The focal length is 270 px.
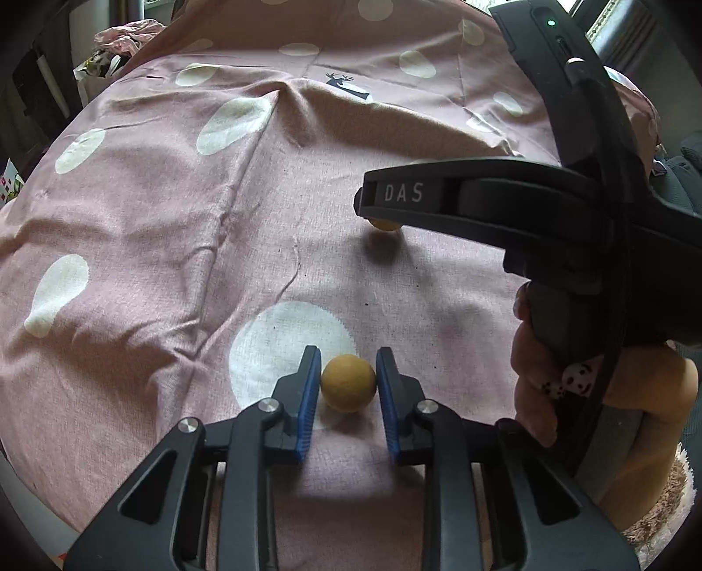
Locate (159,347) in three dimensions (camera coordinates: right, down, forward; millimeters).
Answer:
(-74, 23, 83)

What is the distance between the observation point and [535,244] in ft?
0.138

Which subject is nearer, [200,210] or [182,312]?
[182,312]

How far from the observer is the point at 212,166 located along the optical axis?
0.143 metres

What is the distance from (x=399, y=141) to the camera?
0.223 meters

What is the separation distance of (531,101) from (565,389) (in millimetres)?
606

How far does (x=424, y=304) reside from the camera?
0.532ft

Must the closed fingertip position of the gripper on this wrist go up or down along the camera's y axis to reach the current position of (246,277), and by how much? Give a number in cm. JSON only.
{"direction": "up", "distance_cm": 4.0}

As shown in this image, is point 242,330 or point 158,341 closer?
point 158,341

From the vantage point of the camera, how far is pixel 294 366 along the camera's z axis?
128 mm

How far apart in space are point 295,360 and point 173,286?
0.070m

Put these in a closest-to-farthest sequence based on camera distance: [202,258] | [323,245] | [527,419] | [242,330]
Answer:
[527,419], [202,258], [242,330], [323,245]

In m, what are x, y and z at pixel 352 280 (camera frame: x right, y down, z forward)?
(0.000, -0.004, 0.158)

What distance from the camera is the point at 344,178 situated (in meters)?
0.195

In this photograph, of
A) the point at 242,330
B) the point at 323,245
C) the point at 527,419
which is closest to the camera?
the point at 527,419

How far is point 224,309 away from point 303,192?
3.90 inches

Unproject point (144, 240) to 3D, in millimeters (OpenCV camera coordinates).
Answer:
(-121, -27, 121)

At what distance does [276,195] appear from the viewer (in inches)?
6.71

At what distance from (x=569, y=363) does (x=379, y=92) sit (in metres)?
0.355

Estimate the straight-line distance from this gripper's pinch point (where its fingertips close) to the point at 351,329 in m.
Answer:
0.019

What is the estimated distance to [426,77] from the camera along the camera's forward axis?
323 millimetres

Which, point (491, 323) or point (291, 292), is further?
point (491, 323)

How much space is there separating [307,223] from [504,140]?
0.815 ft

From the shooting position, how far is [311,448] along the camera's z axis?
92mm

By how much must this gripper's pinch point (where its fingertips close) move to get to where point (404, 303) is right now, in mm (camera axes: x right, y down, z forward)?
(32, -25, 29)

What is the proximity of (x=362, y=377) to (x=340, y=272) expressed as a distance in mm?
67

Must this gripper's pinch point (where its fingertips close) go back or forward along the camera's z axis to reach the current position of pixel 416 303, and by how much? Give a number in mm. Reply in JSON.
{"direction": "forward", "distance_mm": 30}
